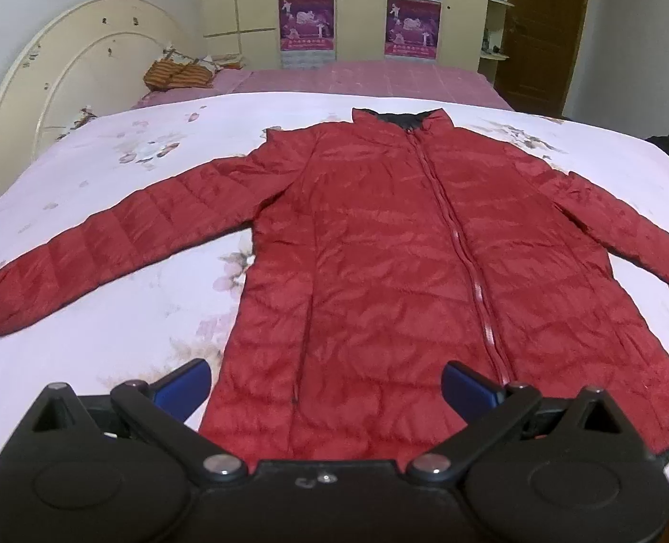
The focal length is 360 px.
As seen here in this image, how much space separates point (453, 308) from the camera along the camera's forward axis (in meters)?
0.299

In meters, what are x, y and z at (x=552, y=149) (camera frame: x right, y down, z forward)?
(0.444, -0.252, 0.594)

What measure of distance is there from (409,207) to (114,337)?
1.140 feet

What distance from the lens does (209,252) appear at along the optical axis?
1.204 feet

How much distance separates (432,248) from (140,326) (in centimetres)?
29.9

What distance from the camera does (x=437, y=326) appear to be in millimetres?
286

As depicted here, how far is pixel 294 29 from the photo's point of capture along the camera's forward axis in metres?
2.073

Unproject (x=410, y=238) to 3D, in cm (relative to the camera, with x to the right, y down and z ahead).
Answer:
(8.0, -3.4, 36.4)

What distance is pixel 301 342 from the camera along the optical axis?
286 mm

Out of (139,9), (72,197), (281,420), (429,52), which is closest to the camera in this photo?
(281,420)

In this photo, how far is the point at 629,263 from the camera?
14.53 inches

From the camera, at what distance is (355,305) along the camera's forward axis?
305 millimetres

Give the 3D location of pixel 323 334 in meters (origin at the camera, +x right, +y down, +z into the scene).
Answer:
(-0.009, 0.052, 0.288)

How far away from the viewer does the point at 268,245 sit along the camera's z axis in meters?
0.350

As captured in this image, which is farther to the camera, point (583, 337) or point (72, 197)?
point (72, 197)

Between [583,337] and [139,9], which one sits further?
[139,9]

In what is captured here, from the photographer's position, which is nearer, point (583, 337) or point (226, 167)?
point (583, 337)

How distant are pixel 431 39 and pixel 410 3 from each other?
322 mm

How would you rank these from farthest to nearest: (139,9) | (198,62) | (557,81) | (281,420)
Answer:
(557,81), (198,62), (139,9), (281,420)

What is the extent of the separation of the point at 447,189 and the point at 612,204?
319 millimetres

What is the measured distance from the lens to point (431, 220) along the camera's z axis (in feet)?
1.285

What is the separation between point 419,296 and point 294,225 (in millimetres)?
156

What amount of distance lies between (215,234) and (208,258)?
0.110 feet
